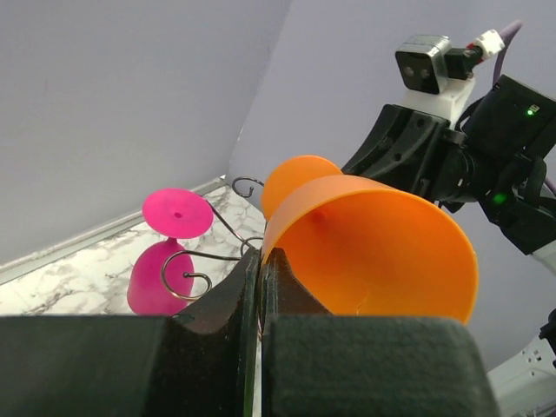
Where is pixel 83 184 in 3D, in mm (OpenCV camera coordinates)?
(-370, -53, 633)

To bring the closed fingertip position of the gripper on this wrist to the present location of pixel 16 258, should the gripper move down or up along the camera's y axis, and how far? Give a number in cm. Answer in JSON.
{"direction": "down", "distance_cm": 6.3}

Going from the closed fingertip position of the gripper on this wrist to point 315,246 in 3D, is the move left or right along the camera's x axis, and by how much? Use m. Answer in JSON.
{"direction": "right", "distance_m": 0.027}

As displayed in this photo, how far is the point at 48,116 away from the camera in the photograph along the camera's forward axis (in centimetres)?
50.0

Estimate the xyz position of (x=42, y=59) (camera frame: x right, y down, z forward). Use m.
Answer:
(-0.317, -0.203, 0.446)

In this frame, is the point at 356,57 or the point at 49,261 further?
the point at 356,57

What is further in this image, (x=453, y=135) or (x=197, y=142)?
(x=197, y=142)

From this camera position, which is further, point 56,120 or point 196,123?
point 196,123

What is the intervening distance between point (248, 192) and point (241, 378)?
1007mm

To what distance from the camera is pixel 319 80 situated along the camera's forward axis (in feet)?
2.719

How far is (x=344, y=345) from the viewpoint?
3.2 centimetres

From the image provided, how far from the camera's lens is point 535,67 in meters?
0.618

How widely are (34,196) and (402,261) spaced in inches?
24.39

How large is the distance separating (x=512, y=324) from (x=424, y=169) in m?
0.722

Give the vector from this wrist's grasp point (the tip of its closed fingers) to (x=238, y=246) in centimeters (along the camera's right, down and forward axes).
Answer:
(-10.1, 6.5, 71.3)

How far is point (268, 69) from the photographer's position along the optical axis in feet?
2.903

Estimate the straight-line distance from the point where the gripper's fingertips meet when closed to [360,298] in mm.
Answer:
64

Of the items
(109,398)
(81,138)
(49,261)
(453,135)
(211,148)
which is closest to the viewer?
(109,398)

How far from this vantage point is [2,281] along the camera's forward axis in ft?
1.878

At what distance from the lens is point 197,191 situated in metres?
0.961

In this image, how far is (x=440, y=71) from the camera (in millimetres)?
277

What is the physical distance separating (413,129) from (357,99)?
561 millimetres

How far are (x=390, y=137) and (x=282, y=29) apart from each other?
2.175 feet

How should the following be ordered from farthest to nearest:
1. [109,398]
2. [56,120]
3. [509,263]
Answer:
1. [509,263]
2. [56,120]
3. [109,398]

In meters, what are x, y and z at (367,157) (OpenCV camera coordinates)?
(0.075, -0.048, 0.295)

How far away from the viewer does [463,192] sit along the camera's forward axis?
1.049ft

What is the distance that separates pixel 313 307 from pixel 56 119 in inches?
22.78
